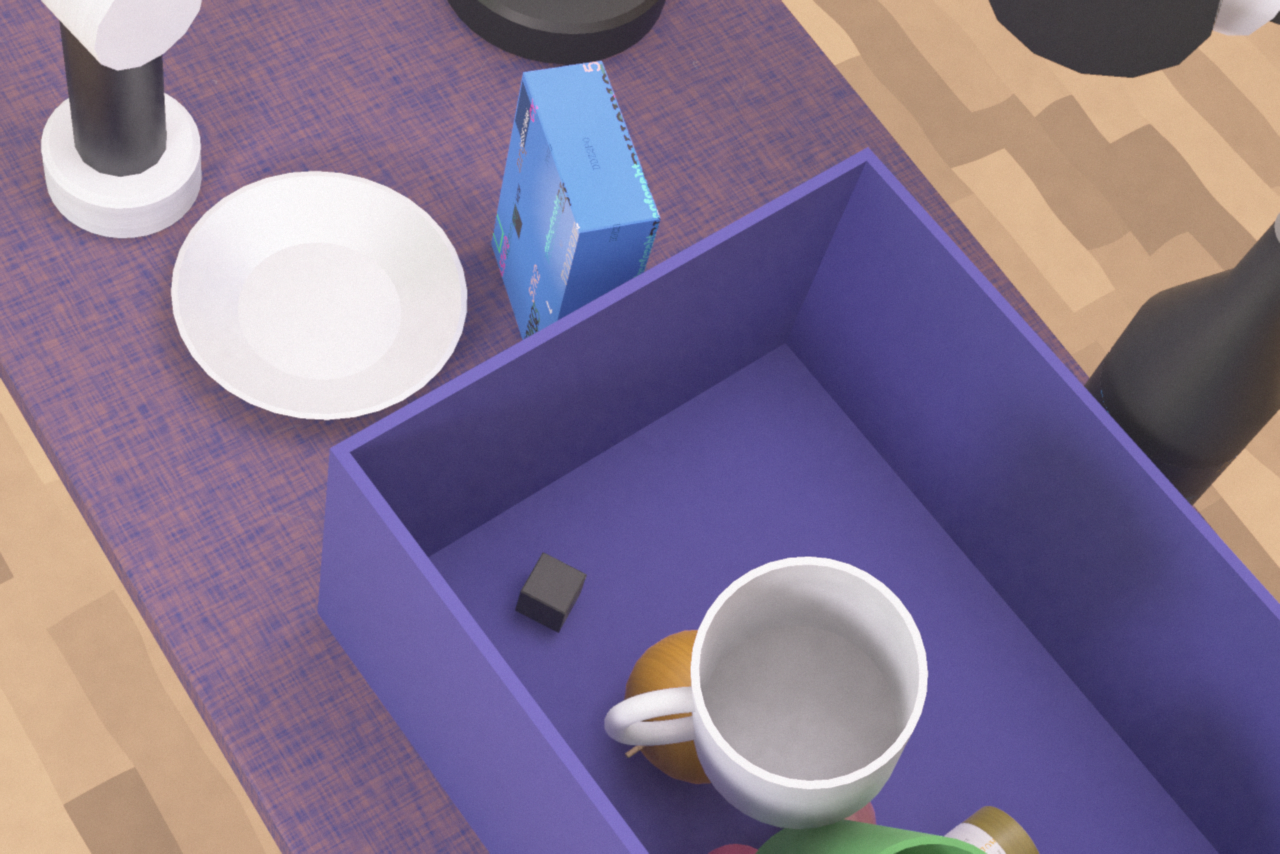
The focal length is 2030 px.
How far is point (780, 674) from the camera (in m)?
0.89
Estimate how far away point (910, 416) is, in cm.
102.8
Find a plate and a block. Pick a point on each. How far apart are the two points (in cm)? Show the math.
Plate: pixel (319, 295), depth: about 105.9 cm
Block: pixel (550, 592), depth: about 97.4 cm
Offset across the image: about 19.3 cm
Depth offset = 105.9 - 97.4 = 8.5 cm
Total distance = sqrt(offset across the image^2 + depth offset^2) = sqrt(19.3^2 + 8.5^2) = 21.1 cm
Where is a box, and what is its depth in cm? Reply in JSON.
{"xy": [570, 198], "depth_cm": 93.7}
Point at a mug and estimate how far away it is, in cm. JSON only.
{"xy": [794, 693], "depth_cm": 88.4}
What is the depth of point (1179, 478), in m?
0.93
